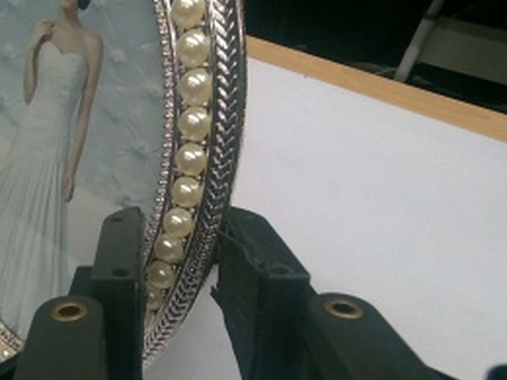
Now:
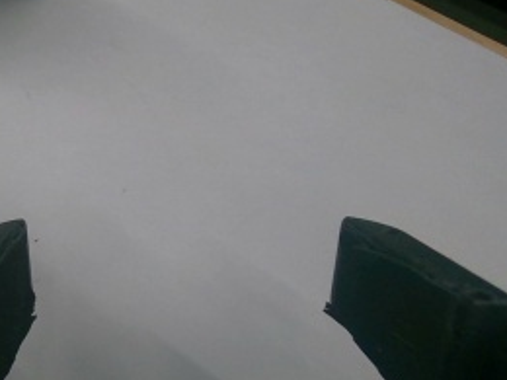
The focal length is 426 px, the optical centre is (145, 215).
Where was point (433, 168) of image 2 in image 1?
out of view
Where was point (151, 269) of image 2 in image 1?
out of view
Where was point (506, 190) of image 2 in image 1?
out of view
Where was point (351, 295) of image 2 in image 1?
on the gripper
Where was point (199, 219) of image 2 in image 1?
out of view
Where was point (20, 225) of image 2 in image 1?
on the gripper
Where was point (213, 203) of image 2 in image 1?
out of view
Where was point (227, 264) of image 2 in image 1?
out of view
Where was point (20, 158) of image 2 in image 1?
out of view
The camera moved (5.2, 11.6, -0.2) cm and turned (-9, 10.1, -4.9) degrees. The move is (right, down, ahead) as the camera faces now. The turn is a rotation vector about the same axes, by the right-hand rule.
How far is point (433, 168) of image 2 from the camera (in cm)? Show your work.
Same point in image 1: out of view, so can't triangulate
Estimated depth ≈ 21.9 cm
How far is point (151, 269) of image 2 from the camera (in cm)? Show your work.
Same point in image 1: out of view, so can't triangulate
Estimated depth ≈ 14.2 cm
